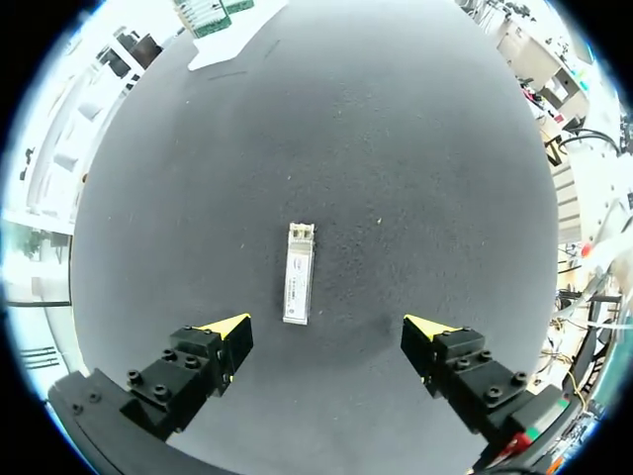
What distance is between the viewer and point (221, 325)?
86 mm

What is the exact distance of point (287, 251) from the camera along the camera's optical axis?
122 mm

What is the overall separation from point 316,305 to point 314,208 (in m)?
0.057

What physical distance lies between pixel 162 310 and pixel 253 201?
0.381 ft

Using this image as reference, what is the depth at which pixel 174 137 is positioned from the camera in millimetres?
142

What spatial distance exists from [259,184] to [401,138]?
0.103m

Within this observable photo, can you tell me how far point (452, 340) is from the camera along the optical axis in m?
0.064

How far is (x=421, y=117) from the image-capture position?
128 millimetres

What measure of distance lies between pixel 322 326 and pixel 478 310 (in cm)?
10.6

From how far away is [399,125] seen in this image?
128 mm

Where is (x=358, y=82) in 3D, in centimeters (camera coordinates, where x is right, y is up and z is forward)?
(2.7, 13.3, 13.5)

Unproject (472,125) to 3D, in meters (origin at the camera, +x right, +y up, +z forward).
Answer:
(0.126, 0.101, 0.125)

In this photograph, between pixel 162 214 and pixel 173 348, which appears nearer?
pixel 173 348

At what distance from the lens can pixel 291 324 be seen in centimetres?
11.6

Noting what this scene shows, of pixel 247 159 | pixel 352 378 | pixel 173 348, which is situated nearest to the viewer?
pixel 173 348

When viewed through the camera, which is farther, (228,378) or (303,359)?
(303,359)

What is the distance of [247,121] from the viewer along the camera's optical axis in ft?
0.447

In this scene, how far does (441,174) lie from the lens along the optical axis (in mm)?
122

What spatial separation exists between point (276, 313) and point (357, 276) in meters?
0.053

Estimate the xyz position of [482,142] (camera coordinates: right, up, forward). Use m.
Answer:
(0.131, 0.084, 0.123)

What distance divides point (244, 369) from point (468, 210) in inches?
7.35

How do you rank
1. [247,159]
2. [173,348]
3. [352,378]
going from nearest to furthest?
[173,348], [352,378], [247,159]

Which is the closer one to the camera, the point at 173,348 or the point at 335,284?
the point at 173,348
